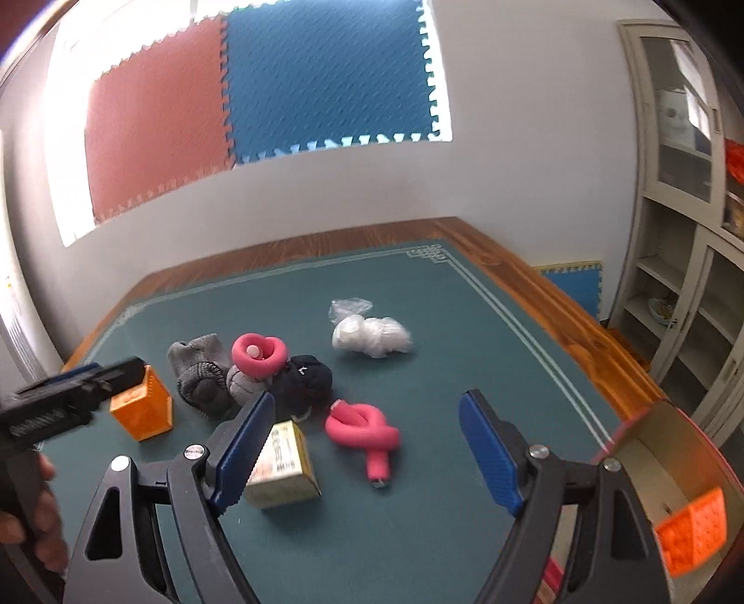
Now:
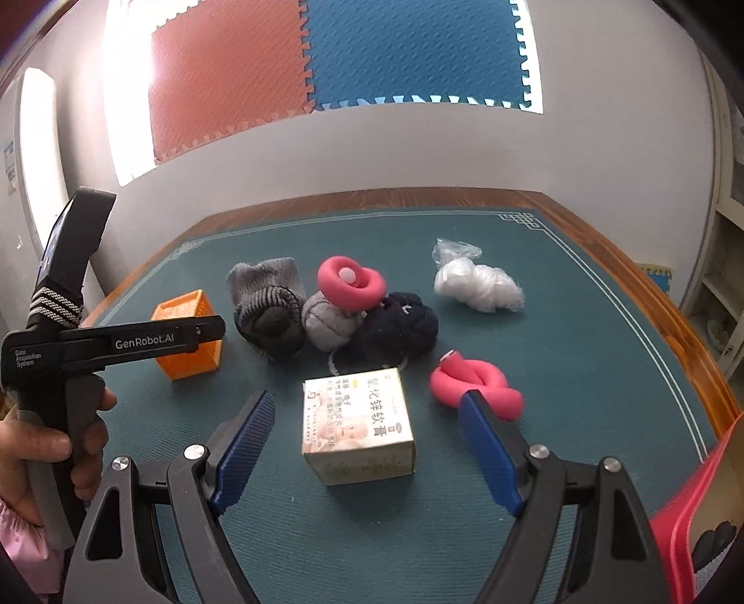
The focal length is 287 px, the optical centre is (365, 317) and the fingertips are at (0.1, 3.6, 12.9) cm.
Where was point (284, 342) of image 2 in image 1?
[216, 405]
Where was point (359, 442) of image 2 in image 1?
[268, 476]
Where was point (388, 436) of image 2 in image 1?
[286, 471]
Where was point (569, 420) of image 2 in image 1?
[451, 444]
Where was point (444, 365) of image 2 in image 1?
[334, 412]
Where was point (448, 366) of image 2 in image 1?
[336, 413]
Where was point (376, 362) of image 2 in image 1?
[285, 414]
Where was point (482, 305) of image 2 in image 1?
[373, 353]
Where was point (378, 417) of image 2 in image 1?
[278, 458]
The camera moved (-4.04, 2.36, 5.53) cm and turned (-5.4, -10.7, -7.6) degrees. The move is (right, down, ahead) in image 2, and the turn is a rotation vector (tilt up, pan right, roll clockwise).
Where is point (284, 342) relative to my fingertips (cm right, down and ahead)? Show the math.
Same point in image 1: (216, 405)
Lens distortion: too large to triangulate
Depth ≈ 18.6 cm
Right of the camera ≈ -5.4 cm
Down from the camera ≈ 1.7 cm
From the fingertips = (right, down, depth) - fingertips = (-5.4, 1.7, 18.6) - (0.1, 3.6, 12.9) = (-5.5, -1.9, 5.7) cm
Between the fingers? no
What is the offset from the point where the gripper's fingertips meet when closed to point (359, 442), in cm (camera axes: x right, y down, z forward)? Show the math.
Same point in image 1: (268, 476)
Lens distortion: too large to triangulate
Depth ≈ 11.7 cm
Right of the camera ≈ -0.3 cm
Down from the camera ≈ 5.5 cm
From the fingertips = (right, down, depth) - fingertips = (-0.3, 5.5, 11.7) - (0.1, 3.6, 12.9) = (-0.4, 1.9, -1.2) cm
Between the fingers? maybe
